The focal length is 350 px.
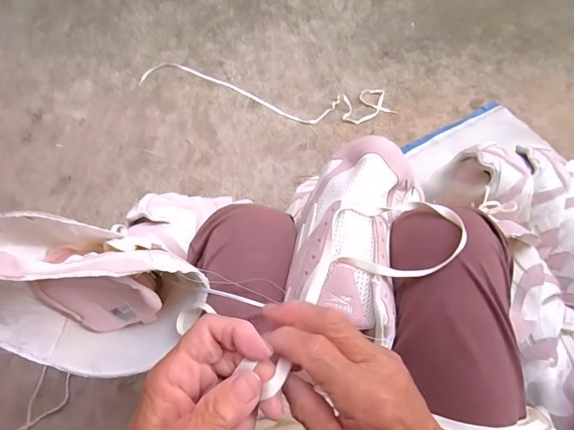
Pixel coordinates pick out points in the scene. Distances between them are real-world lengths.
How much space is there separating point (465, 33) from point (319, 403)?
3.679ft

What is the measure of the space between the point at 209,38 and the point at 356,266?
97.1 cm

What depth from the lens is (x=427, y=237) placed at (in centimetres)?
33.4

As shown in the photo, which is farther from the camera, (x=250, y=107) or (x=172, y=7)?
(x=172, y=7)

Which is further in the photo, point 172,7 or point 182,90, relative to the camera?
point 172,7

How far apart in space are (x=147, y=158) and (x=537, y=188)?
2.778 feet

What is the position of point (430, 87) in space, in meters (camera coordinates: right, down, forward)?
(0.380, -0.339, 0.962)

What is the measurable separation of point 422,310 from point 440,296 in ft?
0.064

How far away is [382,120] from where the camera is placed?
92.0 cm

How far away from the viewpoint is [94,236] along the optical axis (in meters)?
0.325

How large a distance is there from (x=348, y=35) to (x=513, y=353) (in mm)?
969

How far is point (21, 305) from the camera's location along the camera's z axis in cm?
31.5

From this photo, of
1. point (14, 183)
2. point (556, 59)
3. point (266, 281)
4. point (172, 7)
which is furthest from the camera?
point (172, 7)

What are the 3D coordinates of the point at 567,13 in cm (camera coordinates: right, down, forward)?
(79.5, -57.6, 105.1)

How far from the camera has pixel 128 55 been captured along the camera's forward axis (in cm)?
103.7

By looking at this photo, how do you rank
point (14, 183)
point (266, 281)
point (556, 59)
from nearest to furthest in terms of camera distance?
point (266, 281) → point (14, 183) → point (556, 59)

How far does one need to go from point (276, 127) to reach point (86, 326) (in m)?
0.685

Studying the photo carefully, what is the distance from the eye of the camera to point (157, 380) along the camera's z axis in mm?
197

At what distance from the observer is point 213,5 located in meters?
1.098

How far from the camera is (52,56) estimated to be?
105.0 centimetres

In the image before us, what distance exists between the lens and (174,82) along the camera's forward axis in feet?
3.225

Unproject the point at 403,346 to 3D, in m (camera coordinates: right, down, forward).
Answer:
(0.105, 0.119, 0.325)
